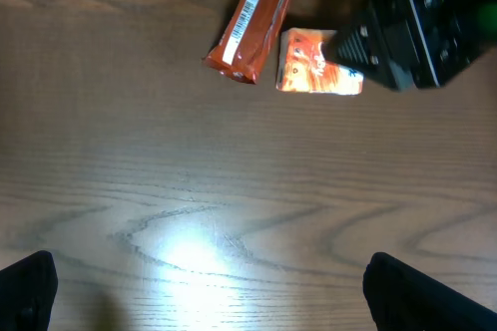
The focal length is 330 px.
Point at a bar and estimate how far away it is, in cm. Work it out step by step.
Pixel: (251, 26)
Edge pixels: (235, 12), (278, 33)
Size in pixels = √((278 - 235)² + (33 - 12)²) = 48 px
Real size ≈ 4.1 cm
Depth = focal length · real size / size in pixels = 330 · 4.1 / 48 = 28.2 cm
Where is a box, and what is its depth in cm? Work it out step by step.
Pixel: (311, 64)
Edge pixels: (319, 92), (323, 29)
Size in pixels = √((323 - 319)² + (92 - 29)²) = 63 px
Real size ≈ 5.3 cm
Depth = focal length · real size / size in pixels = 330 · 5.3 / 63 = 27.8 cm
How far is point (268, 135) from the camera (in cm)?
31.8
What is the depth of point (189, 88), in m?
0.305
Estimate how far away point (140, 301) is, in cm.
33.7
